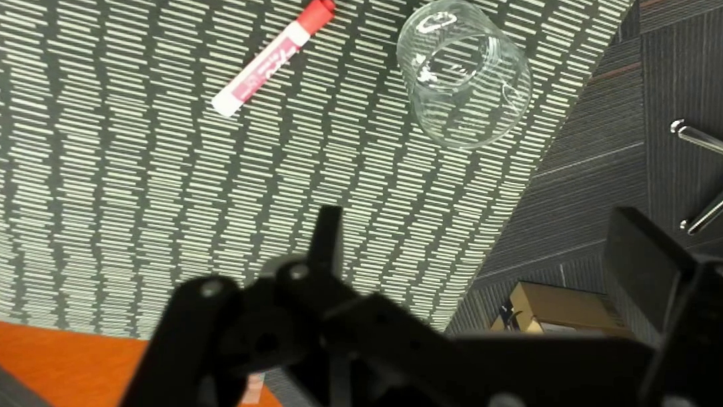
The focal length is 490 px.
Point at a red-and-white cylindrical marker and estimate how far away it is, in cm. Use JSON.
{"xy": [316, 15], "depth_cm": 34.9}
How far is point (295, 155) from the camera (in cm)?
42.5
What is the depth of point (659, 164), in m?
1.22
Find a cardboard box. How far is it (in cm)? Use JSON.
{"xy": [541, 307], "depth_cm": 134.6}
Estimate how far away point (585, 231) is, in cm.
133.0
